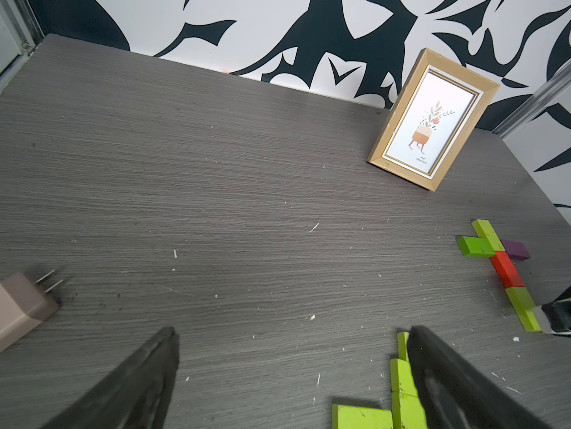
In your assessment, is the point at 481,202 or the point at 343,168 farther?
the point at 481,202

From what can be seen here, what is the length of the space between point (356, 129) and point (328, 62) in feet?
0.485

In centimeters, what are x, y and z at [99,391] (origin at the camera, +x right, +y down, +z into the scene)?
(-4.9, 4.3, 6.5)

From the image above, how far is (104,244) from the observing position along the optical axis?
266 mm

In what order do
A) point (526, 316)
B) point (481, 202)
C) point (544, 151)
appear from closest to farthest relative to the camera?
point (526, 316)
point (481, 202)
point (544, 151)

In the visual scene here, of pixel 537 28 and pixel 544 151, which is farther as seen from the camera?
pixel 544 151

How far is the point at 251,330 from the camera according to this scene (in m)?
0.262

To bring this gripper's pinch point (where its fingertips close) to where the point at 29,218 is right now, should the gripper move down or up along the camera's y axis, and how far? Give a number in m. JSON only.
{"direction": "up", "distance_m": 0.043}

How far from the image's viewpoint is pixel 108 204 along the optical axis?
0.289 meters

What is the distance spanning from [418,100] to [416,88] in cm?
1.9

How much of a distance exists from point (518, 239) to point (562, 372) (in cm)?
21.9

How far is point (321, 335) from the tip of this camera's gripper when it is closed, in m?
0.203

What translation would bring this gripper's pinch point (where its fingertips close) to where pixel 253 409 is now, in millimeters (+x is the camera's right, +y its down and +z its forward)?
(-31, 122, 132)

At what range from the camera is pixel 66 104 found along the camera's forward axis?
34.7cm

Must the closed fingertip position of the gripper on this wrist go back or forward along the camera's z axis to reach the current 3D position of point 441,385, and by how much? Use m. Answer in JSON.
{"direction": "back", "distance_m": 0.020}

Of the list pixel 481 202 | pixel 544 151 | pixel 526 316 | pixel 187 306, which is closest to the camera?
pixel 187 306

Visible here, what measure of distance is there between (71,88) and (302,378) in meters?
0.498

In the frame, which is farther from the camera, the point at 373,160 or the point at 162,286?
the point at 373,160

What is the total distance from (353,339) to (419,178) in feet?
1.007

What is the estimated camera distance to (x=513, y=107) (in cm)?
66.1

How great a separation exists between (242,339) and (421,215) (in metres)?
0.357

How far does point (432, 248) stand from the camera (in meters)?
0.392

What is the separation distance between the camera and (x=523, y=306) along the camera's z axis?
1.198ft

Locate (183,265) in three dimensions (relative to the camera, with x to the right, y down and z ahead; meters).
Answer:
(-0.115, 0.054, 0.276)

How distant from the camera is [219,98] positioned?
44.8cm

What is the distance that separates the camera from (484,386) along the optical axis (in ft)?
0.213

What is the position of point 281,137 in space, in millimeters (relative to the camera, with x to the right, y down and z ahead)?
(-7, -132, 435)
